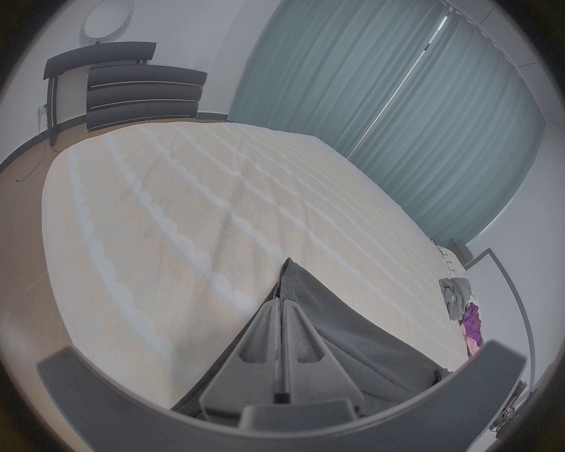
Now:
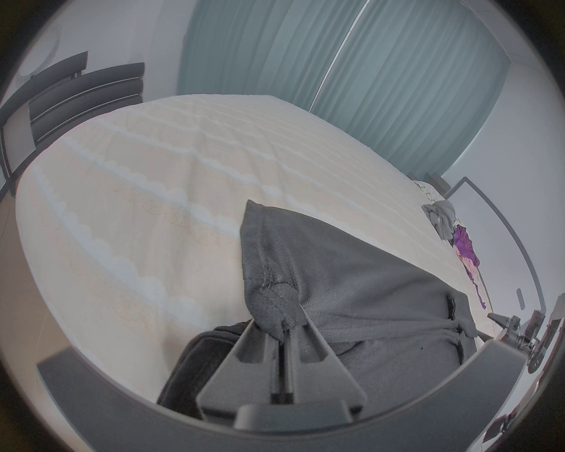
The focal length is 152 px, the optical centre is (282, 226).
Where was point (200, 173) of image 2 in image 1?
[230, 235]
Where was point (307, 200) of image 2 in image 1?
[324, 281]
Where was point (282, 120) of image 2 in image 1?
[321, 171]
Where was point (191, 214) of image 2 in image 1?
[212, 284]
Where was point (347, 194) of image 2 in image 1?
[365, 273]
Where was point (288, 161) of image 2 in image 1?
[317, 229]
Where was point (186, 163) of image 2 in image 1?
[219, 220]
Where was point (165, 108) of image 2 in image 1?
[213, 137]
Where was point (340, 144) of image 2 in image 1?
[372, 204]
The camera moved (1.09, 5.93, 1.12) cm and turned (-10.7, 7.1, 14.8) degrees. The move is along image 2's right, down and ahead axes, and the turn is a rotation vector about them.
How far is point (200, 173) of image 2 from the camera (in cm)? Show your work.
Same point in image 1: (230, 235)
Lens distortion: too large to triangulate
Depth ≈ 15.8 cm
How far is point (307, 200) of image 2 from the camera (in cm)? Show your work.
Same point in image 1: (324, 281)
Lens distortion: small
Corrected for the turn = (324, 281) rotated by (10.7, -7.1, -14.8) degrees = (311, 241)
Disparity in y = 241 - 200 = 41 px
Pixels from centre = 241 - 226 = 15 px
Depth = (focal length · move down - pixels from centre · move ahead) / disparity = (152 · 5.93 - 15 · 1.12) / 41 = (901.36 - 16.8) / 41 = 884.56 / 41 = 21.6 cm
